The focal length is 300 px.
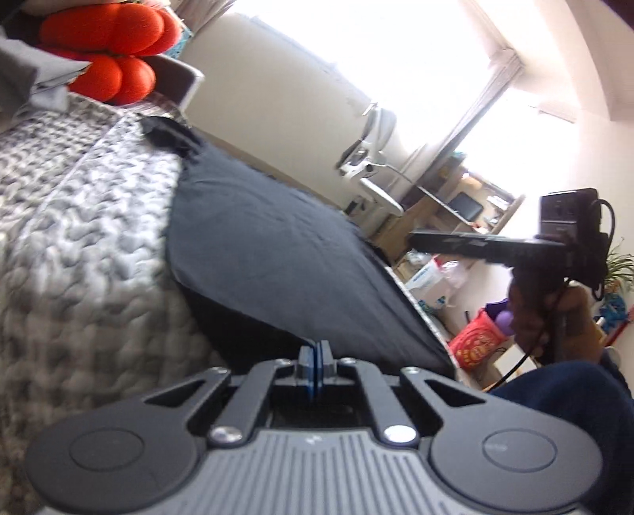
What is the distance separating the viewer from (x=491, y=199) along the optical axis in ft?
7.104

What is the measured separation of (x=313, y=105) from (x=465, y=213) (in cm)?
165.0

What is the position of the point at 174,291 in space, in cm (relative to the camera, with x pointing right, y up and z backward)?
(-9.9, -0.8, -19.9)

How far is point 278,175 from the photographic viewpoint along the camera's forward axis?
2.461 meters

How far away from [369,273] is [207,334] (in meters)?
0.345

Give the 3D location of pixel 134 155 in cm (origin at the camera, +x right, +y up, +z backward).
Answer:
(-23.1, 16.3, -31.1)

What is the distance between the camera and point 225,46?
1.672 m

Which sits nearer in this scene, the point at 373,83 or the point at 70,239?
the point at 70,239

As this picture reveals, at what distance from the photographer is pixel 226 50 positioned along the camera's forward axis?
169.7 cm

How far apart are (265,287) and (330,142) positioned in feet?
8.006

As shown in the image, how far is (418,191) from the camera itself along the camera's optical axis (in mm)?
2574

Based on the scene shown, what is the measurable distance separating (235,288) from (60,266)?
0.474 ft

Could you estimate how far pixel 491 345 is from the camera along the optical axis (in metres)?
1.609

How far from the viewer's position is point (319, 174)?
2546 mm

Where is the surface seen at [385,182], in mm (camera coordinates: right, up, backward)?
(675, 904, -2585)

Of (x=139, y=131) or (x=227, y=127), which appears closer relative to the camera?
(x=139, y=131)

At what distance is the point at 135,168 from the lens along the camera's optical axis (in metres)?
0.285

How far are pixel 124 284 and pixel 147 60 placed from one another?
0.817m

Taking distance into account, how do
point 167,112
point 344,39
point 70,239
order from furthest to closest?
point 344,39 → point 167,112 → point 70,239

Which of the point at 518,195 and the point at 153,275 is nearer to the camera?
the point at 153,275

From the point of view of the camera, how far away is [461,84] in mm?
2246

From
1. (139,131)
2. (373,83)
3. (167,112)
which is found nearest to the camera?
(139,131)

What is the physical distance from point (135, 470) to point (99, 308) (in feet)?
0.484
